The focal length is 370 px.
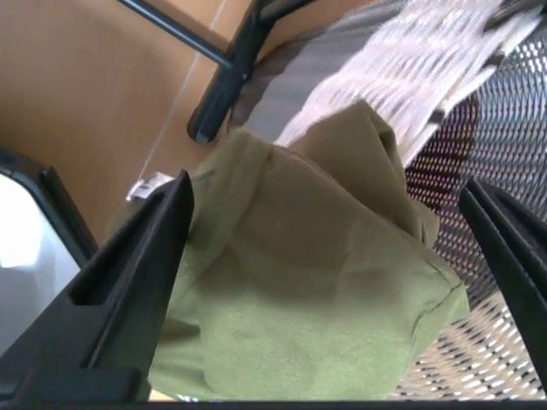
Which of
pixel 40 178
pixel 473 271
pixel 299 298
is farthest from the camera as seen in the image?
pixel 473 271

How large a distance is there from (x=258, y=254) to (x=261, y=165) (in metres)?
0.03

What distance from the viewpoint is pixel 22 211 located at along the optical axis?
0.29 metres

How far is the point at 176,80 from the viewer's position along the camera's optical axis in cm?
54.2

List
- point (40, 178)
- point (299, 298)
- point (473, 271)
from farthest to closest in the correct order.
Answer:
1. point (473, 271)
2. point (40, 178)
3. point (299, 298)

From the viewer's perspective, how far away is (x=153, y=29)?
51.2 cm

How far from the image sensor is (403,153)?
165mm

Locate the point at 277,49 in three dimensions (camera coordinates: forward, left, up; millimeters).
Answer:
(529, -8, 221)

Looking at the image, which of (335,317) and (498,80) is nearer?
(335,317)

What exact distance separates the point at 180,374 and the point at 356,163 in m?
0.11

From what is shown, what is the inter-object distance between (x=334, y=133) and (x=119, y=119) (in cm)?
46.0

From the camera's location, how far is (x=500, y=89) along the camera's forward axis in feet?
1.64

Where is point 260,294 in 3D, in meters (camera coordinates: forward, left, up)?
(0.131, 0.004, -0.031)

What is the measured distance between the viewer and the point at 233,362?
14.1 centimetres

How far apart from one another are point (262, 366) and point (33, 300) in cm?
24.8

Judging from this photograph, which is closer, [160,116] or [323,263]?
[323,263]

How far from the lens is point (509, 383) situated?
1.057 ft

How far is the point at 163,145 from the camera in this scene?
1.855 feet

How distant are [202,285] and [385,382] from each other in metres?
0.08

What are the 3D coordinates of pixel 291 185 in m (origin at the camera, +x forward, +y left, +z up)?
(0.130, -0.007, 0.007)

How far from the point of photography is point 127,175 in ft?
1.84

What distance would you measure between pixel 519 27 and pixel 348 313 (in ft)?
0.51

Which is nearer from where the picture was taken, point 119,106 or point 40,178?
point 40,178
